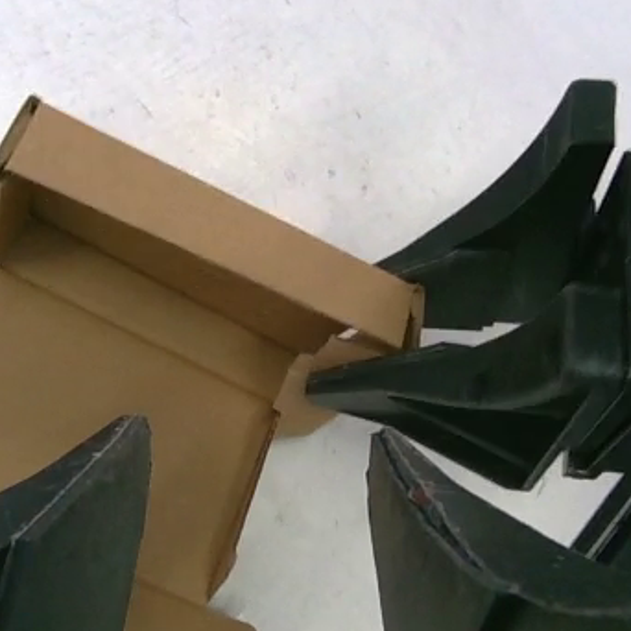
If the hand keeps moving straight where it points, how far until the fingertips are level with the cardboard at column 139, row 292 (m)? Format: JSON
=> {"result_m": 0.108}
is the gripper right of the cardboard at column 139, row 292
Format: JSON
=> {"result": true}
